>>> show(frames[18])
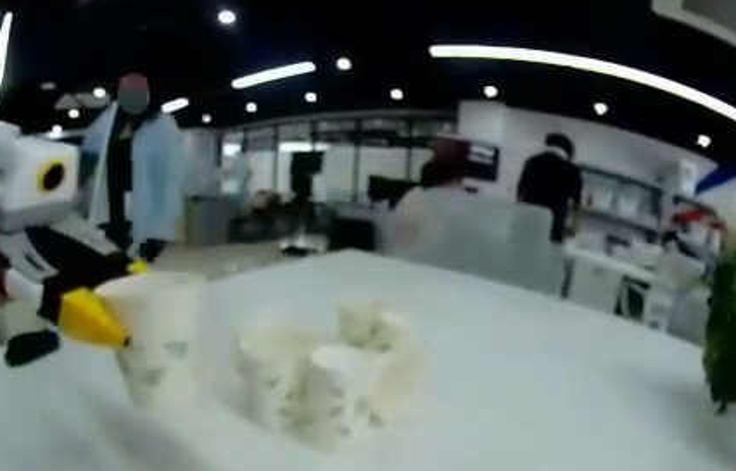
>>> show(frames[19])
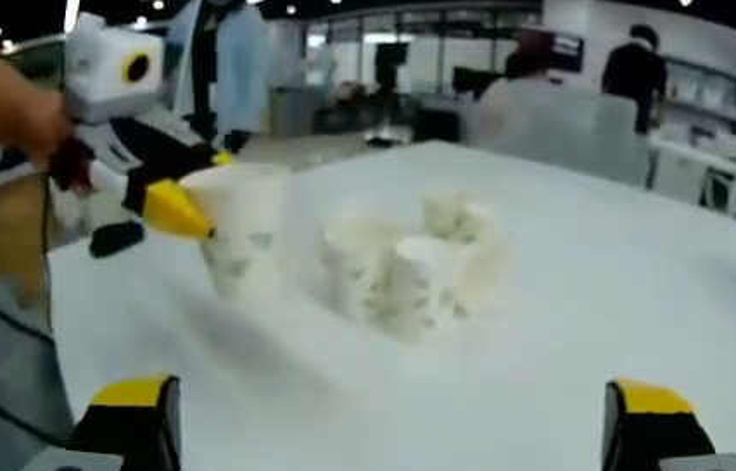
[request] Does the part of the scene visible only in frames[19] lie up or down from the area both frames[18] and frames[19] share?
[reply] down
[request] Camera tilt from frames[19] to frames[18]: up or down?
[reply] up
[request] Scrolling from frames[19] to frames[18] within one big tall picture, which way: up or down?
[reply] up
